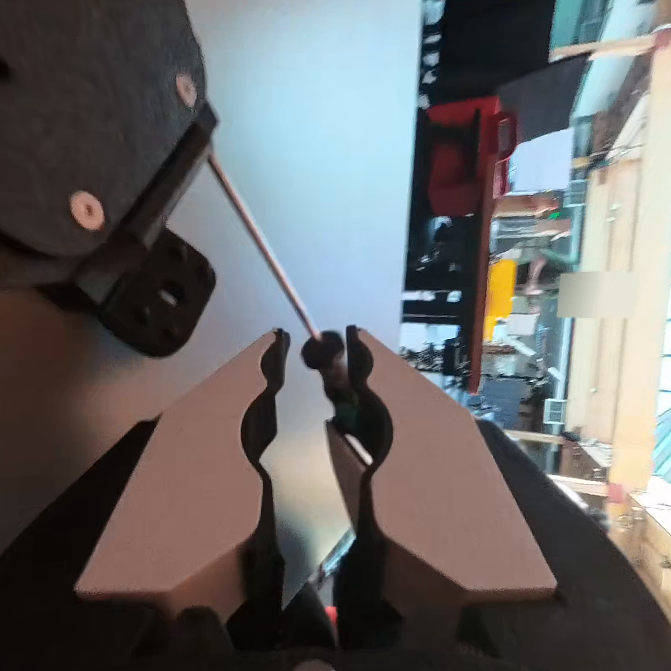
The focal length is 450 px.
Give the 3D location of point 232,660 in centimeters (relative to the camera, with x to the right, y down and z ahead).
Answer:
(-1.2, 3.7, 4.8)

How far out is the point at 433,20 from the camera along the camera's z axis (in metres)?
4.203

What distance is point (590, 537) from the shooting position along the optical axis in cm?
7.0

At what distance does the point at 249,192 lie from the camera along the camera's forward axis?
0.186 meters

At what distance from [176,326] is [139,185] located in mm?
44

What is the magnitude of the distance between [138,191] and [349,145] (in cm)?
24.2

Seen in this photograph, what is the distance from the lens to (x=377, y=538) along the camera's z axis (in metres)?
0.069

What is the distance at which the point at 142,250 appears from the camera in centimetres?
9.1

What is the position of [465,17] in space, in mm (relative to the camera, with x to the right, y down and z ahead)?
(752, -1838, 2860)

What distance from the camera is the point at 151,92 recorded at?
88mm

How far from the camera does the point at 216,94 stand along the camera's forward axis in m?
0.163

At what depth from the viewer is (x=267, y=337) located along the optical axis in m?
0.125
